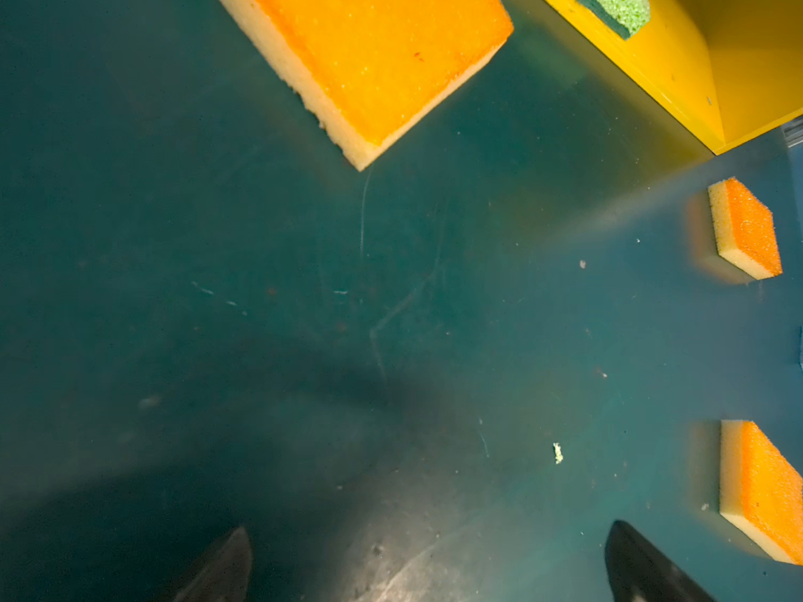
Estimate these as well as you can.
### Please report the up or down distance, in the wrist camera image, between the gripper's pointing line and the green sponge @ (619,3).
16.3 cm up

### Check the distance from my fingertips to the orange sponge @ (760,483).
about 30.1 cm

### What lateral correction lines the TCP up with the green sponge @ (619,3)?
13.0 cm to the right

